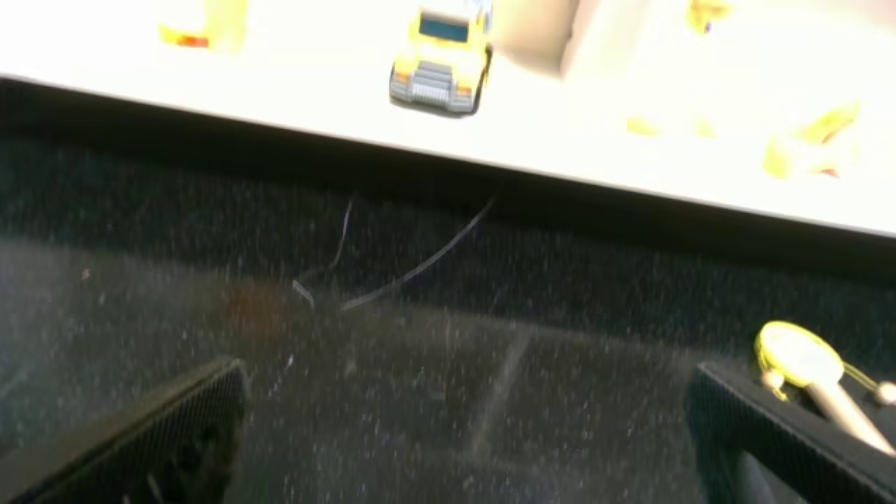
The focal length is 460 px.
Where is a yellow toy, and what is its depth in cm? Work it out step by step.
Position in the image: (200, 23)
Edge pixels: (158, 25), (245, 25)
Size in pixels = 245 - 158 = 87 px
Real size ≈ 5.9 cm
Distance from the camera = focal length × real size / size in pixels = 460 × 5.9 / 87 = 31.2 cm
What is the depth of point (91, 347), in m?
0.25
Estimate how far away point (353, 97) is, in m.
0.31
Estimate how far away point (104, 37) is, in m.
0.33
